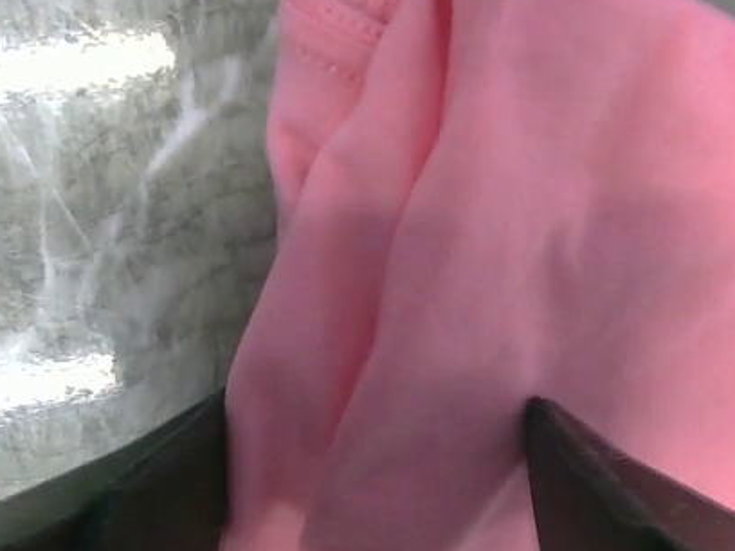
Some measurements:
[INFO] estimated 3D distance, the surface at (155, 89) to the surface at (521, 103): 6.7 cm
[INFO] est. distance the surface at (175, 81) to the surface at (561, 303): 8.0 cm
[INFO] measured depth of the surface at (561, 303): 12.3 cm
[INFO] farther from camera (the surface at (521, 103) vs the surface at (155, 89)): The surface at (155, 89)
